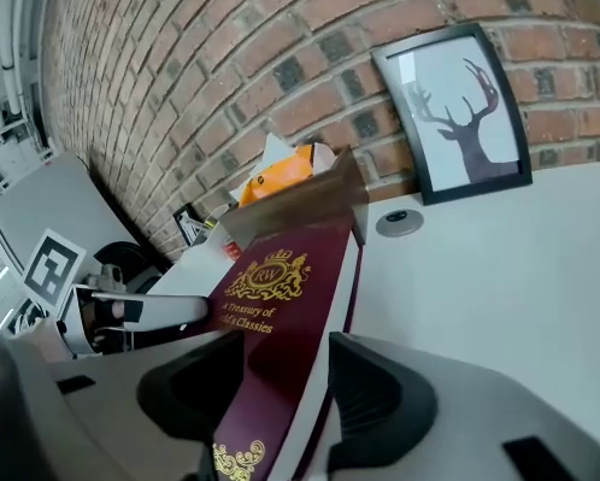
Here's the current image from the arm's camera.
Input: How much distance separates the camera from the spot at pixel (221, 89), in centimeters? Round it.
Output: Roughly 25 centimeters from the viewpoint.
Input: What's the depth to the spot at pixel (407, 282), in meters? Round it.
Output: Depth: 0.15 meters.
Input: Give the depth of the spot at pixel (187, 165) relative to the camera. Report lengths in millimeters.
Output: Around 386 millimeters.
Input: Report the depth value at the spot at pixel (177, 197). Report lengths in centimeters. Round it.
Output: 48 centimeters, roughly.
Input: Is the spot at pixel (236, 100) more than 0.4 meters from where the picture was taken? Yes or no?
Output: No
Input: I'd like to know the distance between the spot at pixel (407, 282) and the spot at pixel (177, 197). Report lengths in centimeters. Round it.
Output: Approximately 60 centimeters.
